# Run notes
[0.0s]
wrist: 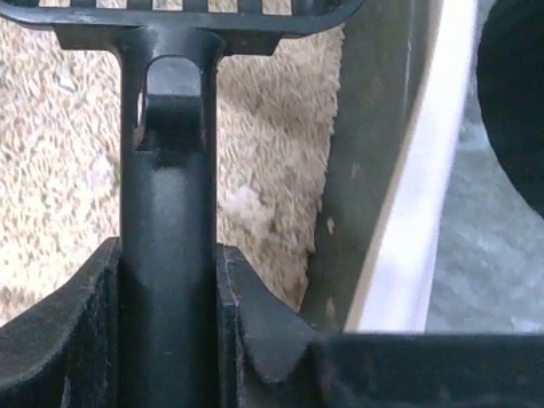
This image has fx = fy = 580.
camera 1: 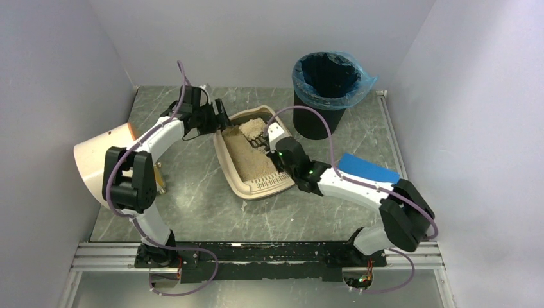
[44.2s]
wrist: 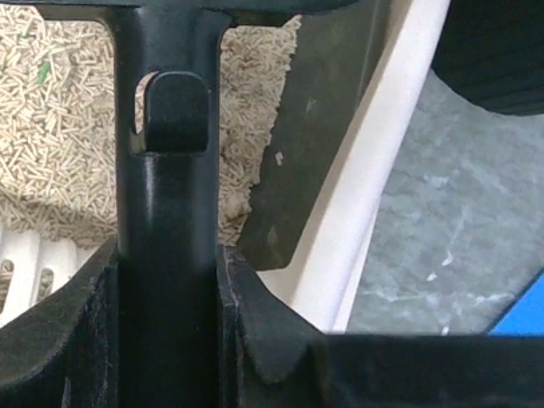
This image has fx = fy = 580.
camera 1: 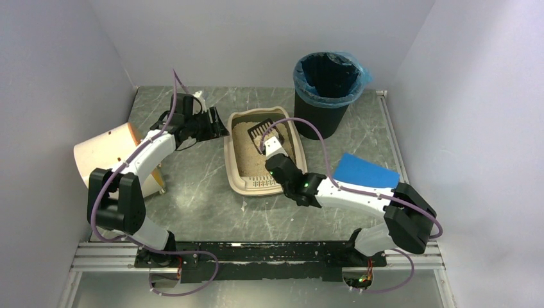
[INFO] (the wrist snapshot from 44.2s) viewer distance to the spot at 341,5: 4.8in
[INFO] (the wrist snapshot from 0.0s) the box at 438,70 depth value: 7.5in
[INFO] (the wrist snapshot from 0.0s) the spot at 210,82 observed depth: 5.3in
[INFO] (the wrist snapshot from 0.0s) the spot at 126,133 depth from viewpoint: 5.0in
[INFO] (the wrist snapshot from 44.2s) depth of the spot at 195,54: 4.6in
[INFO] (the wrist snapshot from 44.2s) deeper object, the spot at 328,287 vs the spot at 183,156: the spot at 328,287
